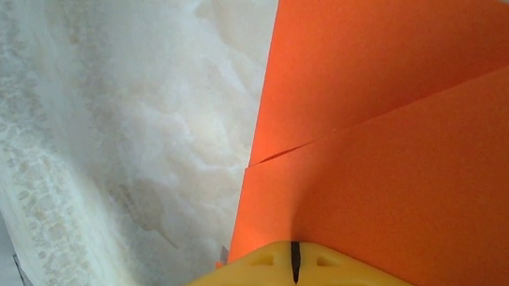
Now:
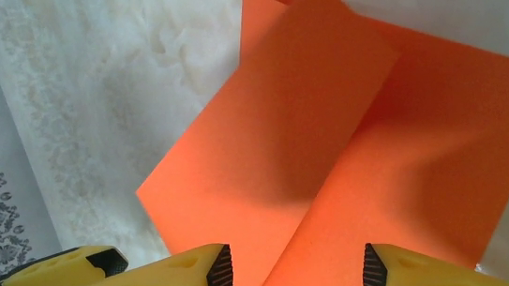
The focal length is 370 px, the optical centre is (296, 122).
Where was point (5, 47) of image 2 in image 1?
out of view
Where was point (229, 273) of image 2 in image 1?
on the gripper
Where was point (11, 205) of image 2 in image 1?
out of view
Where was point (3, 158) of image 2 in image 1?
out of view
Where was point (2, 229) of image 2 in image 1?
out of view
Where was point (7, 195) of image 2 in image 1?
out of view
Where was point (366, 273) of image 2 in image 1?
on the gripper
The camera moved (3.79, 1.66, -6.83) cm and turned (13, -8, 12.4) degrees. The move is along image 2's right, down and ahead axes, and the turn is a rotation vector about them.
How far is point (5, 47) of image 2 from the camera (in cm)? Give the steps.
In image 1: out of view, so can't triangulate
Depth ≈ 46.5 cm
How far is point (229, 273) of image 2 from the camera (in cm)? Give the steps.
In image 1: it moves with the camera, so can't triangulate
Depth ≈ 9.3 cm
